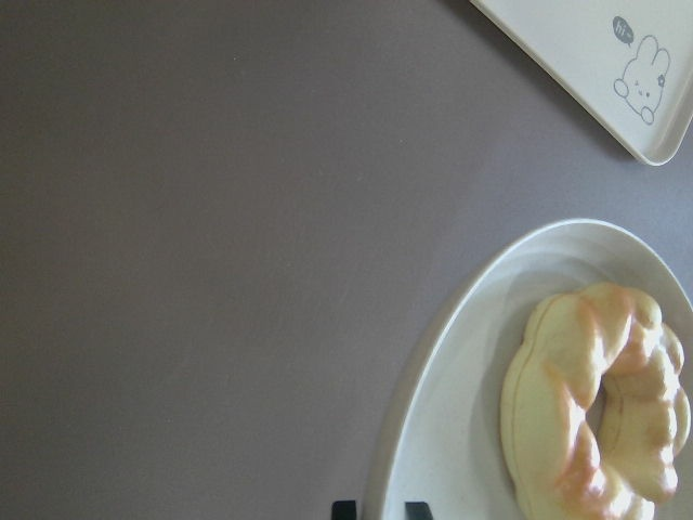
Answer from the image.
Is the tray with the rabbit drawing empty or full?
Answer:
Looks empty in view
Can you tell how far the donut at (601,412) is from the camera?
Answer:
8.6 inches
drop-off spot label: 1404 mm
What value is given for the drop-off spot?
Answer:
1404 mm
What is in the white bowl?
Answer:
A ring-shaped donut is in the white bowl.
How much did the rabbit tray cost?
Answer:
Can't tell from the photo
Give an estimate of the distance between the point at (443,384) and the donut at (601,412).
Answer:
3.3 inches
